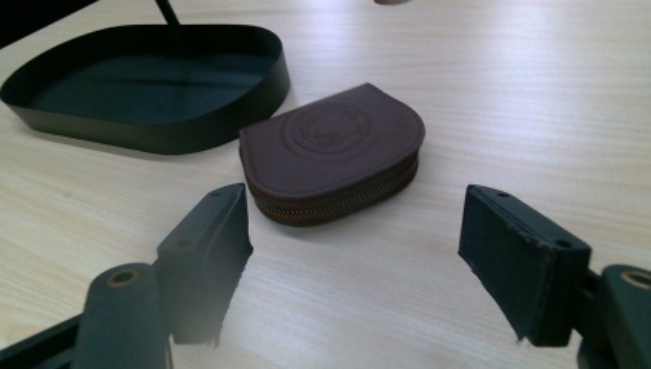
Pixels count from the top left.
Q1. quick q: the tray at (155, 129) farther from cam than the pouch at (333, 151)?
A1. Yes.

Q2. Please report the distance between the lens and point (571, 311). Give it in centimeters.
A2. Approx. 6.9cm.

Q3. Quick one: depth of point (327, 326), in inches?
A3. Approx. 5.9in.

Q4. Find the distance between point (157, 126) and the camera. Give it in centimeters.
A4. Approx. 23.3cm.

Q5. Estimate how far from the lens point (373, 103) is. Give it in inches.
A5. Approx. 8.5in.

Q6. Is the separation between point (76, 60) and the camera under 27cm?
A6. No.

